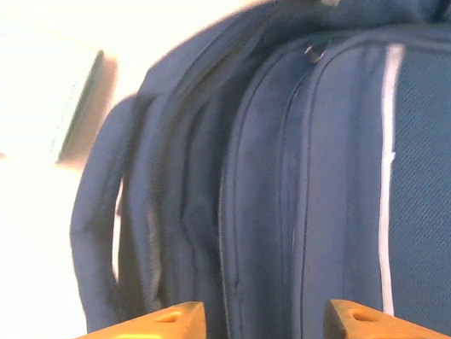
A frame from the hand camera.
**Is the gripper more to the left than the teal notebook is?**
No

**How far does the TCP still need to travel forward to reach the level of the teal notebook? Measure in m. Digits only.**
0.121

